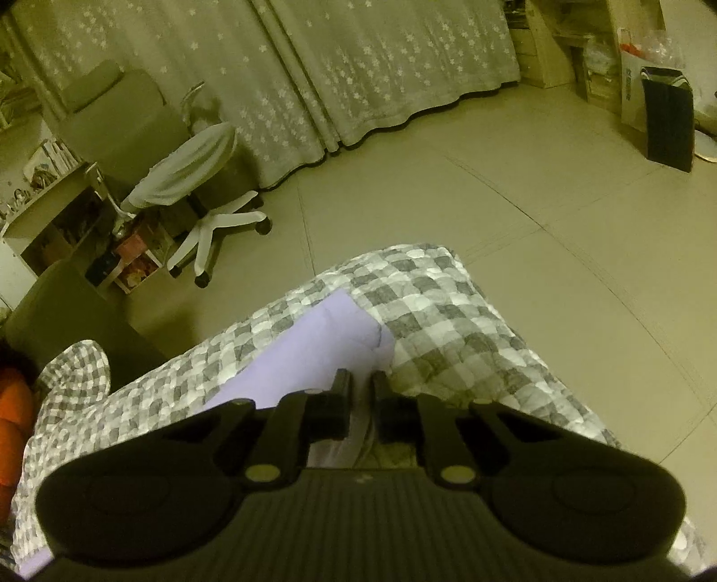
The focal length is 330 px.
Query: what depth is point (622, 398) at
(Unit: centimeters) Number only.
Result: 41.5
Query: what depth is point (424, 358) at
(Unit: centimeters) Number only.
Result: 17.8
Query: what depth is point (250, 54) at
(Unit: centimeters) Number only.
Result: 116.7
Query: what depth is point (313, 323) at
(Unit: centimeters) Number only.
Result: 20.8
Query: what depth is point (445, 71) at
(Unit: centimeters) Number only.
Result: 138.2
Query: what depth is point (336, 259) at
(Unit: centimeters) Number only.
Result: 98.9
